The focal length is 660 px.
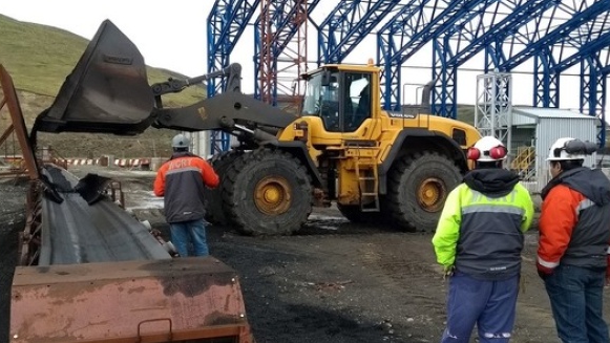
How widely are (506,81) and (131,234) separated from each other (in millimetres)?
20660

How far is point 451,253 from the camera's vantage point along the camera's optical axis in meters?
3.99

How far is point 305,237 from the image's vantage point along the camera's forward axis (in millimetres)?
10289

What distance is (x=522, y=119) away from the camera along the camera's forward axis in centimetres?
2358

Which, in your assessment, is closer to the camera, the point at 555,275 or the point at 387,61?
the point at 555,275

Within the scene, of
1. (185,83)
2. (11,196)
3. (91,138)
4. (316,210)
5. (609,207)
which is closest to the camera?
(609,207)

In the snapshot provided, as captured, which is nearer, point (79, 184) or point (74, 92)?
point (74, 92)

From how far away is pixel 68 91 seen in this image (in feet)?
25.6

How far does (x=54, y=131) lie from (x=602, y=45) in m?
29.7

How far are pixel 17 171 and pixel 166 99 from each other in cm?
3787

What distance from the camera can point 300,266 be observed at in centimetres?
800

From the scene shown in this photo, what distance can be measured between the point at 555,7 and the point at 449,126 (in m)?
18.5

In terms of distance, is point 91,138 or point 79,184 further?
point 91,138

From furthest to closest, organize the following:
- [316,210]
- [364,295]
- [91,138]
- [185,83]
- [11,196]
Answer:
[91,138] → [11,196] → [316,210] → [185,83] → [364,295]

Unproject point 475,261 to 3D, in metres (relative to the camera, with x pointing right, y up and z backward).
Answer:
(1.01, -0.54, -3.94)

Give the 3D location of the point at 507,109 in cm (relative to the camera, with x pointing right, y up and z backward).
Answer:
(730, 223, -2402)

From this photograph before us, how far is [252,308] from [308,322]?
0.61m

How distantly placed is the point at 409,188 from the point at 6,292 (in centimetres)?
667

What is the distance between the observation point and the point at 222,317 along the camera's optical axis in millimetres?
3287

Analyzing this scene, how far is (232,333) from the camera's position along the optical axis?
328 cm

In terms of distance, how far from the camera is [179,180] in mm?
6576

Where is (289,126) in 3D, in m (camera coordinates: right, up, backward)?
(-0.25, 0.72, -10.54)

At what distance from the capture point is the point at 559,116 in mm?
23368
